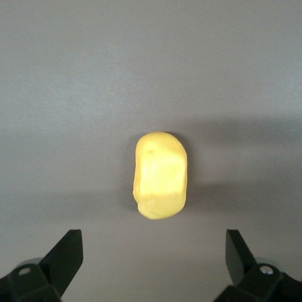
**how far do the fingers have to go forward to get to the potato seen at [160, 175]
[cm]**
6.7 cm.

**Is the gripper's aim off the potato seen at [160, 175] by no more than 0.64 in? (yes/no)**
No.

